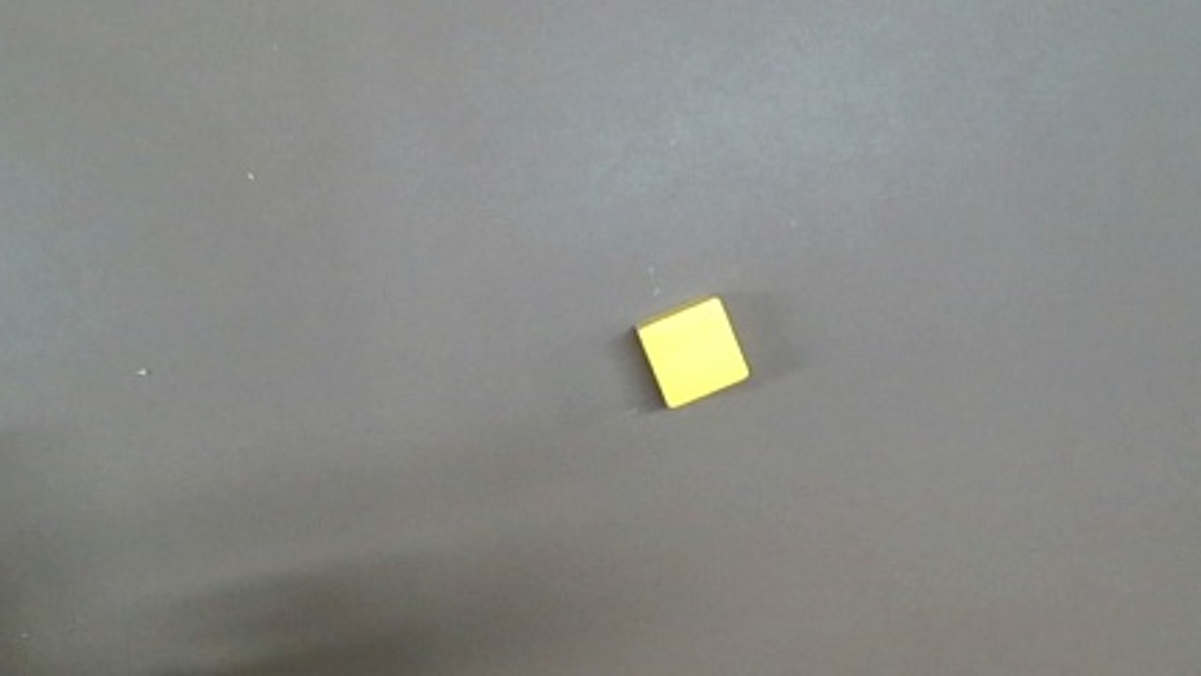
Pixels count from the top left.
[INFO] the yellow block est. width: 2.1 inches.
